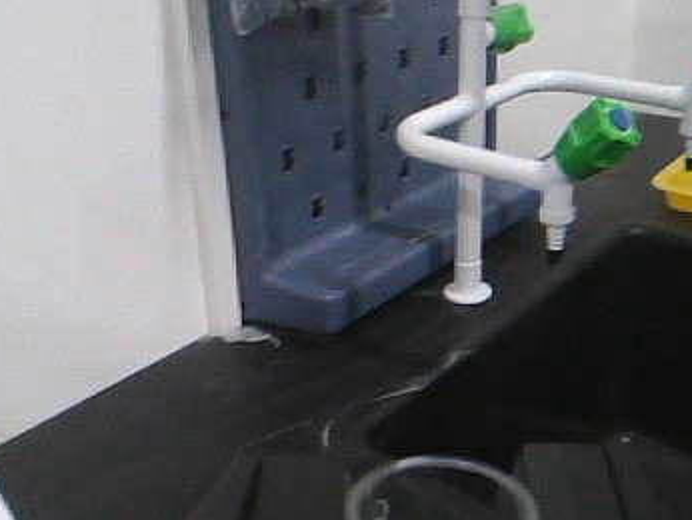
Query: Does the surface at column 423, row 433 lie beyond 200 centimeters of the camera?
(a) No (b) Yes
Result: a
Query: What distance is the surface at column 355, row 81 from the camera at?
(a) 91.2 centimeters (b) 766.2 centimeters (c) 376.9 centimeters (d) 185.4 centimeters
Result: a
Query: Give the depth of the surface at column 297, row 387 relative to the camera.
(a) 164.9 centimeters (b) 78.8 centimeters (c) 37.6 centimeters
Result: b
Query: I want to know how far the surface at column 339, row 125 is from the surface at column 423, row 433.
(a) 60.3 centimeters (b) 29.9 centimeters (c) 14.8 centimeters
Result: b
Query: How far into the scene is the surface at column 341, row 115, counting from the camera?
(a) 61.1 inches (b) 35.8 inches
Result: b
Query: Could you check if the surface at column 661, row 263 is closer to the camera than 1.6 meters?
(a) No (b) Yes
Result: b
